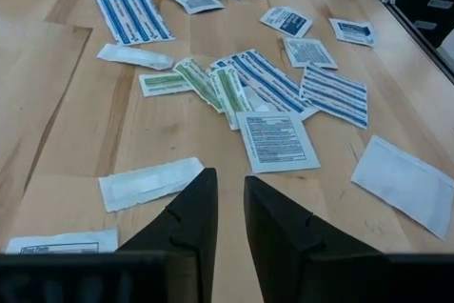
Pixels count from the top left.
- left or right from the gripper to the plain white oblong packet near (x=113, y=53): left
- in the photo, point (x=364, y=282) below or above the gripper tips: below
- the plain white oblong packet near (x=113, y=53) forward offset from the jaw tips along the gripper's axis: 6 inches
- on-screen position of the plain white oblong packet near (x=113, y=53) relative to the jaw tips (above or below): above
